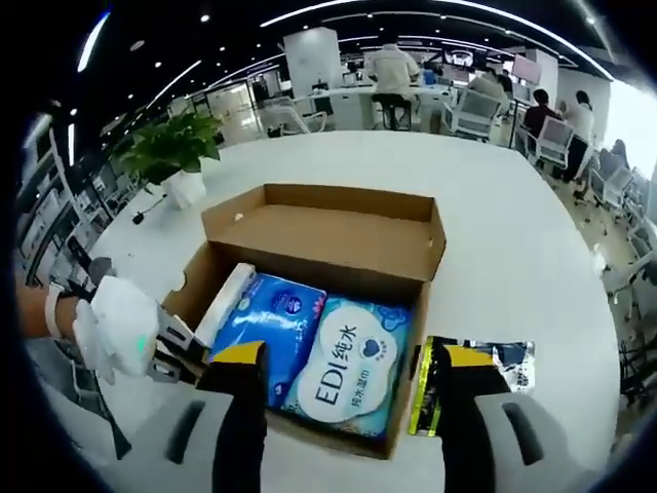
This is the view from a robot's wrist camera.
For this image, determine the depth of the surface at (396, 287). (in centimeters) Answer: I'd say 19.8 centimeters.
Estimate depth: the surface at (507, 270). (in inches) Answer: 10.4 inches or so.
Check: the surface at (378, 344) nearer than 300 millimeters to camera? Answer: yes
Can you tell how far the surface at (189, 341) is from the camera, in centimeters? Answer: The surface at (189, 341) sits about 18.0 centimeters away.
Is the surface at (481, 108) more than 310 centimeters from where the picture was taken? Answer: no
